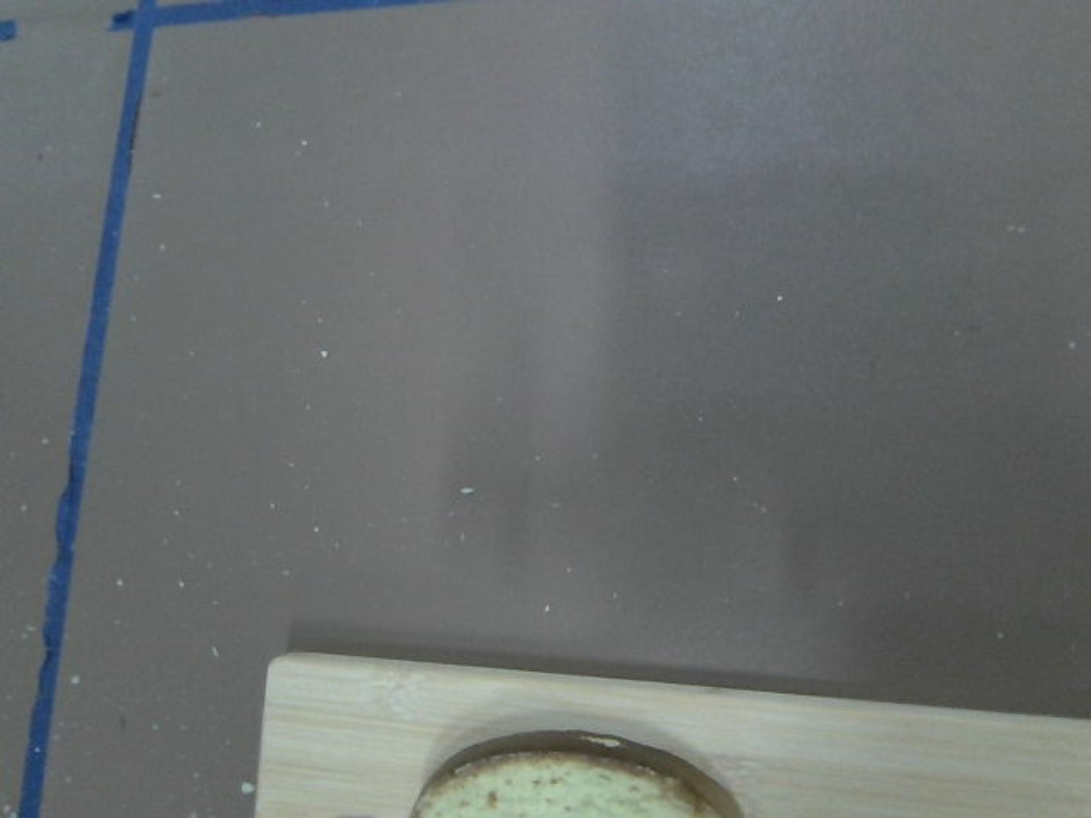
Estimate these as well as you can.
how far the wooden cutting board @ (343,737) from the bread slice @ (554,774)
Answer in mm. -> 79 mm.
